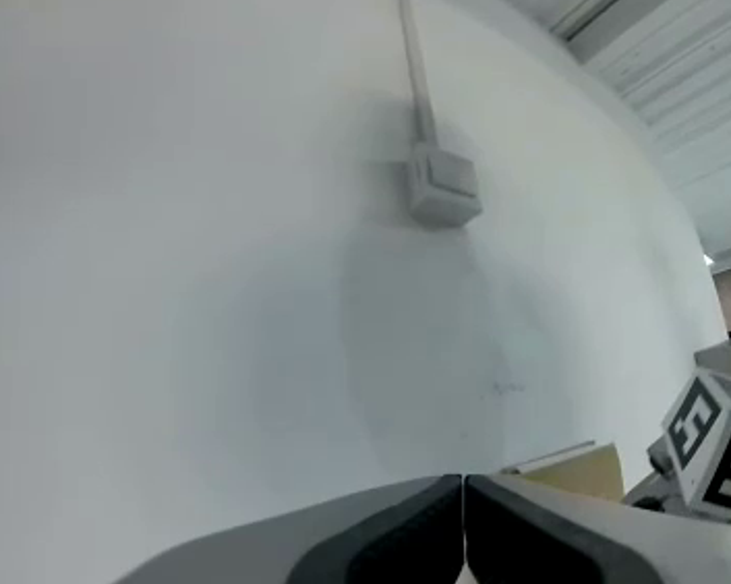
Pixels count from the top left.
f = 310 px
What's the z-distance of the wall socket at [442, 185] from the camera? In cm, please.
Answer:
About 34.0 cm from the camera.
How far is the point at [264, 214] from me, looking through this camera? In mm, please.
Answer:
About 305 mm.
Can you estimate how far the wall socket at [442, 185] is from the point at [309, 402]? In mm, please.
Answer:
About 264 mm.
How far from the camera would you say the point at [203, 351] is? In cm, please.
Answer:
About 25.1 cm.
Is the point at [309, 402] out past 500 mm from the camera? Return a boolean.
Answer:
False
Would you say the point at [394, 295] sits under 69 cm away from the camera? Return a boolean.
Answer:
True
